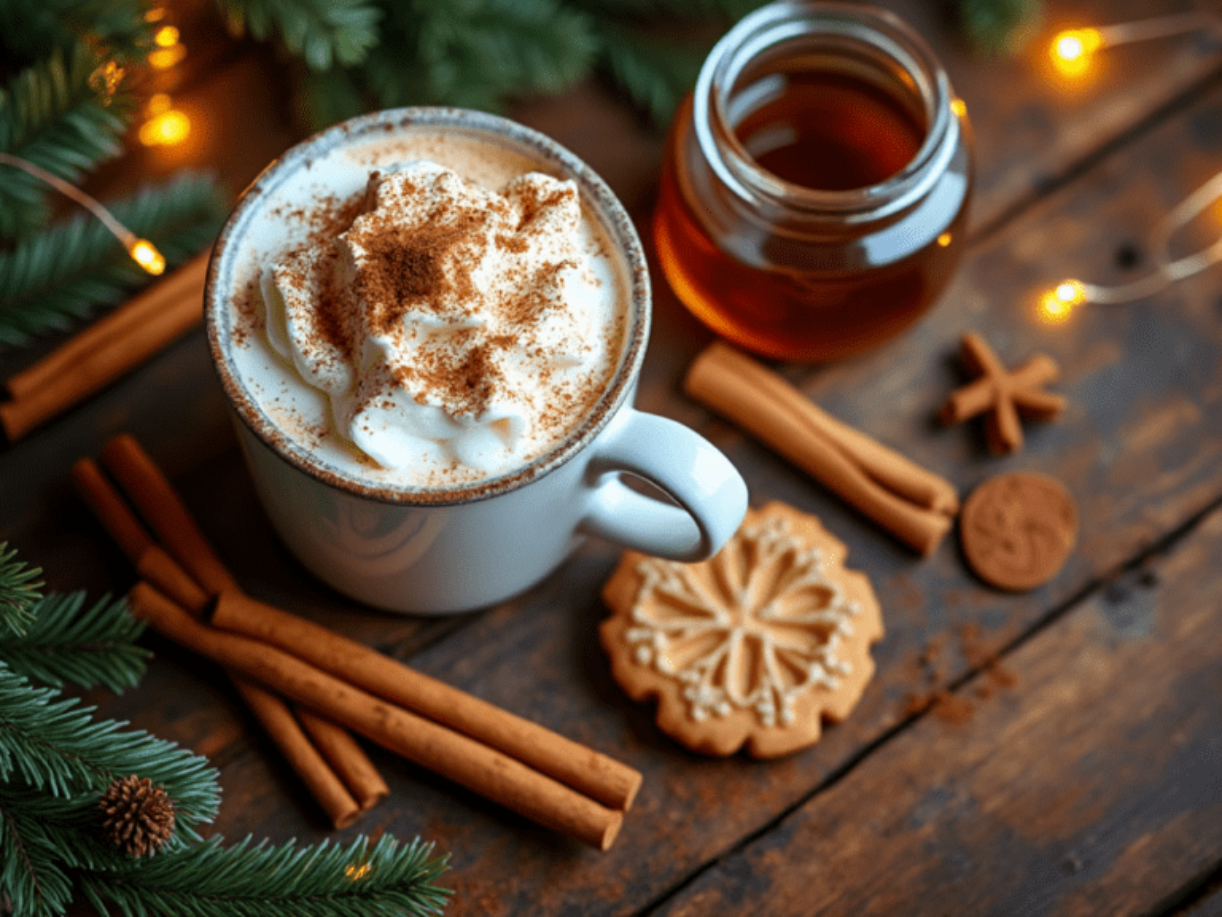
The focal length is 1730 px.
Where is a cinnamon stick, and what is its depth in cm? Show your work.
Pixel: (389, 726)
Opposite edges: (131, 597), (618, 831)
Size in the image = sqrt((618 - 131)**2 + (831 - 597)**2) = 540 px
Real size ~ 12.7 cm
Depth = focal length * real size / size in the image = 1730 * 12.7 / 540 = 40.7 cm
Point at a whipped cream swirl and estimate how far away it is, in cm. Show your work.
Pixel: (444, 317)
Opposite edges: (269, 336), (597, 304)
Size in the image = sqrt((597 - 269)**2 + (336 - 304)**2) = 330 px
Real size ~ 6.8 cm
Depth = focal length * real size / size in the image = 1730 * 6.8 / 330 = 35.6 cm
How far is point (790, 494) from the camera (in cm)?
45.2
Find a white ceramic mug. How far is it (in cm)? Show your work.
Pixel: (492, 510)
Opposite edges: (215, 261), (702, 558)
Size in the image = sqrt((702 - 215)**2 + (558 - 261)**2) = 570 px
Real size ~ 12.2 cm
Depth = focal length * real size / size in the image = 1730 * 12.2 / 570 = 37.0 cm
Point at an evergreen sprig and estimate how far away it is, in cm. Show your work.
Pixel: (280, 881)
Opposite edges: (83, 884), (439, 874)
Size in the image = sqrt((439 - 83)**2 + (884 - 874)**2) = 356 px
Real size ~ 7.8 cm
Depth = focal length * real size / size in the image = 1730 * 7.8 / 356 = 37.9 cm
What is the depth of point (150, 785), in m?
0.36
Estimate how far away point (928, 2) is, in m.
0.50
